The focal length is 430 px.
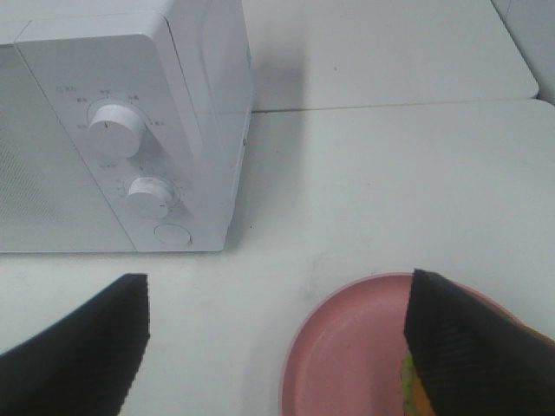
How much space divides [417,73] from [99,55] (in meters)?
0.486

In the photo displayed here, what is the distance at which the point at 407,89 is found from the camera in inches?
24.27

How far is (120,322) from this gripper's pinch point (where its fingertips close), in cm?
4.2

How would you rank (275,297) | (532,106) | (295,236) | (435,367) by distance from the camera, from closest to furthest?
1. (435,367)
2. (275,297)
3. (295,236)
4. (532,106)

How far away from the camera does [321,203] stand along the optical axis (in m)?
0.494

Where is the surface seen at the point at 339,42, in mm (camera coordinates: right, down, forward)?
(101, -245, 715)

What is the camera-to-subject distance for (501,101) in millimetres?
581

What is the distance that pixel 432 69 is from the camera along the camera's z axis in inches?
25.23

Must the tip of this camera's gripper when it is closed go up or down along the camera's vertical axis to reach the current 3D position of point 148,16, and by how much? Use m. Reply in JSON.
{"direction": "up", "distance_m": 0.145}

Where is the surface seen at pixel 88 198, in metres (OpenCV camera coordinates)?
(-0.171, 0.006, 0.395)

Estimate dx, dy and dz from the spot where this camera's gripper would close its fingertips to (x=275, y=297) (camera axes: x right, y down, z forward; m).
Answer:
(-0.003, 0.073, 0.300)

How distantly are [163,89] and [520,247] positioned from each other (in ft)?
1.210

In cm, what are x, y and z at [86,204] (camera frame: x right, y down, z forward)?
(-17.7, 1.2, 40.1)

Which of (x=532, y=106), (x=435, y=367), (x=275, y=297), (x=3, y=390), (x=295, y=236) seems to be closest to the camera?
(x=3, y=390)

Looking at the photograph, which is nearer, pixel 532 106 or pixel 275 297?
pixel 275 297

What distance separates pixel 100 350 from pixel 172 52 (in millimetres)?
255

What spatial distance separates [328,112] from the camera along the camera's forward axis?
1.972 ft

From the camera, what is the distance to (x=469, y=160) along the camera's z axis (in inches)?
20.33

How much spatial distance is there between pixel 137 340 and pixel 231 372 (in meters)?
0.294

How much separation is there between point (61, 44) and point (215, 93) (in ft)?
0.509

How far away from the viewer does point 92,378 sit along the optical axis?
0.087 metres

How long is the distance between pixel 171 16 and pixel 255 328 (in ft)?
0.895

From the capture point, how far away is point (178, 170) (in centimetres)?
35.8

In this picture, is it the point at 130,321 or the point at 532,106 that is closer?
the point at 130,321

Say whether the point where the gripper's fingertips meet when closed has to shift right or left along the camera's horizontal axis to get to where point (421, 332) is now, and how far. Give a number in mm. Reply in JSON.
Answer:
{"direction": "right", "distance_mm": 36}

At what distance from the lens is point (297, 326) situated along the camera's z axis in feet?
1.312

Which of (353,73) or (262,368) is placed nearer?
(262,368)
